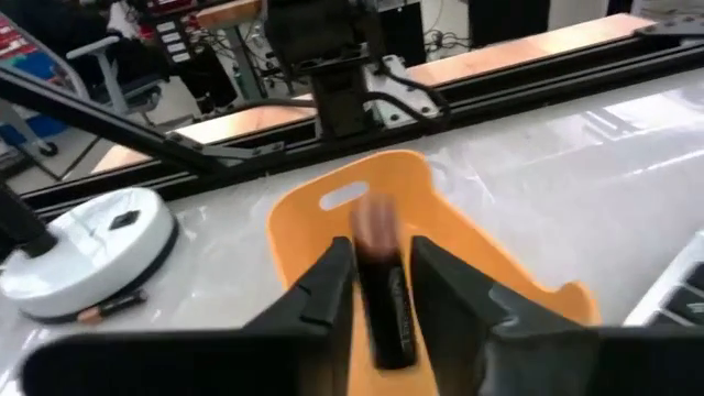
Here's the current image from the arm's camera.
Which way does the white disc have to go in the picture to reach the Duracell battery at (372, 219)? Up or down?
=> up
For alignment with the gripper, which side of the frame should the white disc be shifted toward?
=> right
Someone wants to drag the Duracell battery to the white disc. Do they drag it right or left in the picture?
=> left
